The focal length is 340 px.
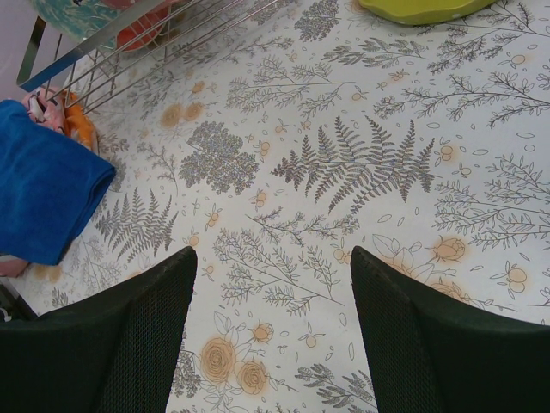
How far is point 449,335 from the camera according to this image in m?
0.064

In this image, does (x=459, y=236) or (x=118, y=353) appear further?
(x=459, y=236)

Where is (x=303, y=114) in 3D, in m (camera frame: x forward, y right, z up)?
(0.361, 0.030, 0.102)

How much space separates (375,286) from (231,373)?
0.795 feet

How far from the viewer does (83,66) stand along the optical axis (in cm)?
64.8

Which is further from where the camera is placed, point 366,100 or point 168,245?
point 168,245

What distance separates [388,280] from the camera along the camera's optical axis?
0.336ft

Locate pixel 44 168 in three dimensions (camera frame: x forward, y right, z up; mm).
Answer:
(467, -323, 59)

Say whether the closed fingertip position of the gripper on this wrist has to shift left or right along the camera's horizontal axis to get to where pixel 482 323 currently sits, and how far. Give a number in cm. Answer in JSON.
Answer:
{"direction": "right", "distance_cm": 4.2}

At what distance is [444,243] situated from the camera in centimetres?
25.7

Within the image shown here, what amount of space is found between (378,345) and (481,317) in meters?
0.043

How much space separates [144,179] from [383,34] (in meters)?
0.339

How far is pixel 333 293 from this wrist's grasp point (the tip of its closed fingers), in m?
0.155

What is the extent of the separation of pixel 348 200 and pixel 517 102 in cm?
15.3

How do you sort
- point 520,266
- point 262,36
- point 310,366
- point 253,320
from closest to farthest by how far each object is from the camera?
1. point 520,266
2. point 310,366
3. point 253,320
4. point 262,36

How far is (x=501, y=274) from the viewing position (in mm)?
234

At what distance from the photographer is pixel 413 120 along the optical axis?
300 mm

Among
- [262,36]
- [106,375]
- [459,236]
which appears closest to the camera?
[106,375]

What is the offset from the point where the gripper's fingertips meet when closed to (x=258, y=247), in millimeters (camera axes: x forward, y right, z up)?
(187, -16, -18)

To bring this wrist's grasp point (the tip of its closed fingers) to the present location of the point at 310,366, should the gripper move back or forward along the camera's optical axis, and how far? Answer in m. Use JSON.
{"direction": "forward", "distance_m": 0.127}

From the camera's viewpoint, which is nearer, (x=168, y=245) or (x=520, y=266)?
(x=520, y=266)

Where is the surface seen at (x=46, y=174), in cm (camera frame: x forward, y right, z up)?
(46.6, -31.9, 5.0)

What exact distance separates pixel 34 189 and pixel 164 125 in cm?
20.1

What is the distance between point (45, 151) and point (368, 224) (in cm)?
45.3

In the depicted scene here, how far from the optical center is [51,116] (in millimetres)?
533

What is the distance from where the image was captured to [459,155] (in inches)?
10.72

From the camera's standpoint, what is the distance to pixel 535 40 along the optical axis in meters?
0.272
